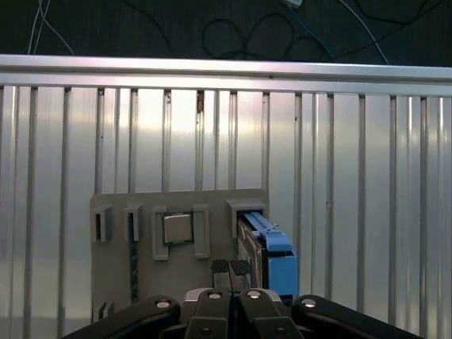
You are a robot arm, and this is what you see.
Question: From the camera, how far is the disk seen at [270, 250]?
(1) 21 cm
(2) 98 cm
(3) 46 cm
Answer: 1

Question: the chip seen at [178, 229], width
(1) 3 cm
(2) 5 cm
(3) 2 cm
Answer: 1

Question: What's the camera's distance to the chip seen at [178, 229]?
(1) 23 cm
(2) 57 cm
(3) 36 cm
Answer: 3

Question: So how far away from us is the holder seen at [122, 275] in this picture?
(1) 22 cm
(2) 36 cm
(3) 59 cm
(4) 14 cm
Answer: 2

